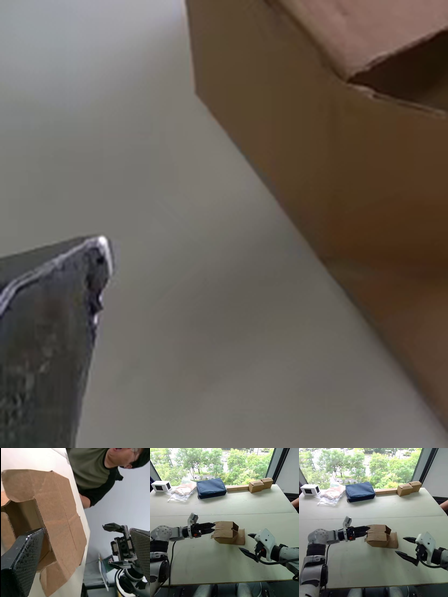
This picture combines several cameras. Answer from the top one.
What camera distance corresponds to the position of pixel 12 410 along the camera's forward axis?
0.08 m

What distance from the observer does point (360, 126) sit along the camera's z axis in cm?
16.2

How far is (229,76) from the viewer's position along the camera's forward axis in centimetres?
20.6

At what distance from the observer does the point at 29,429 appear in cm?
8.0

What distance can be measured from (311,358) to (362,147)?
0.05 m

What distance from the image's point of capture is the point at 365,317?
19.3 centimetres

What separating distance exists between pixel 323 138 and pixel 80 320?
0.288 feet

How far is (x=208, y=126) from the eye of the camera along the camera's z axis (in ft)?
0.75

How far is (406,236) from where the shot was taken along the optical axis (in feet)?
0.62

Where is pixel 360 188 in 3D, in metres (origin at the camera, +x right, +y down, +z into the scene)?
(0.029, -0.007, 0.177)

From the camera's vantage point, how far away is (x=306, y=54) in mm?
163

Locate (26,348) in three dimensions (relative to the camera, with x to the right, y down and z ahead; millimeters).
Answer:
(-18, 11, 80)

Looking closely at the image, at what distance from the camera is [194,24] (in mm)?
212

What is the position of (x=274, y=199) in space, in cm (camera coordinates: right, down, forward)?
(1.3, -0.6, 21.4)
